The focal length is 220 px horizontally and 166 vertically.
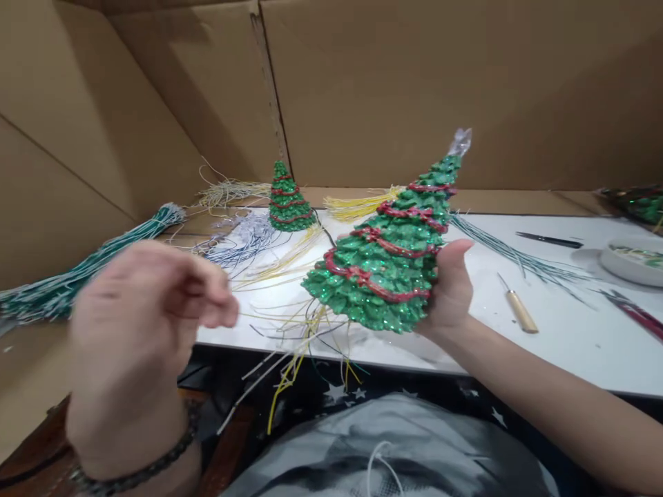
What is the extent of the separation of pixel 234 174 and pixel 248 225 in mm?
315

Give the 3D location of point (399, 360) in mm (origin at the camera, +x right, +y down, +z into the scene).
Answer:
(73, 159, 238)

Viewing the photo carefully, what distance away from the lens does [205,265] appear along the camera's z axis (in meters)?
0.134

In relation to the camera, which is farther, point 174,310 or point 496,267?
point 496,267

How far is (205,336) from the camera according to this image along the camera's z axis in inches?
10.24

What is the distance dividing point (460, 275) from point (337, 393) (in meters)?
0.322

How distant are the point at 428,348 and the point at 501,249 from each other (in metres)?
0.284

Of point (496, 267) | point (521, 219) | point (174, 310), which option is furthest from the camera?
point (521, 219)

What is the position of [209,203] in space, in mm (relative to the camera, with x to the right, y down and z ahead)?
(-326, -161, 577)

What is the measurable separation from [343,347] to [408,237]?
17.0 centimetres

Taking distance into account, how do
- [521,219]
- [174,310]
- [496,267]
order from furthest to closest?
[521,219], [496,267], [174,310]

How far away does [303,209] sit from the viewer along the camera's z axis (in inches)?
17.51

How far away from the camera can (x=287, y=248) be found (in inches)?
16.06

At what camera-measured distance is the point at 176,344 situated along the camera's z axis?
0.141 m

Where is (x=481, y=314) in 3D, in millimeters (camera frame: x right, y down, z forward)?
(195, 114, 289)

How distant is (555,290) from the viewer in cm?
32.1

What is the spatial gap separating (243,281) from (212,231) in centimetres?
21.0

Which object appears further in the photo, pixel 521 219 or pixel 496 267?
pixel 521 219

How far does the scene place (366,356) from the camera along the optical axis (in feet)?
0.797

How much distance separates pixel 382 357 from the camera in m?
0.241

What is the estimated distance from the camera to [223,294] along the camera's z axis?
126mm

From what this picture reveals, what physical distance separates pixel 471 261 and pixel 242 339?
38.0 centimetres
